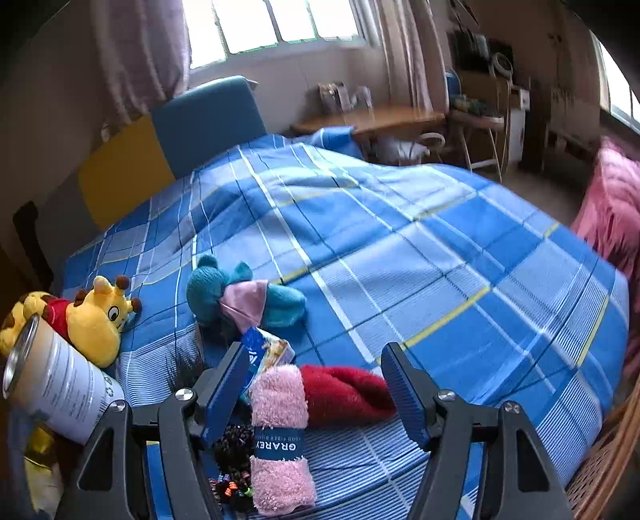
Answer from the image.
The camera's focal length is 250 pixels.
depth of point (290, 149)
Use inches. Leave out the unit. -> 24
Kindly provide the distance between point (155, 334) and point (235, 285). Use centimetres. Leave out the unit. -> 16
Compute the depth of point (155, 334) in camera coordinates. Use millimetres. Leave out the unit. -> 306
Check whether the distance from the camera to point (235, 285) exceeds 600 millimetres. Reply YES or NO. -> NO
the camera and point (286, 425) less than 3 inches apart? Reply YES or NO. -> NO
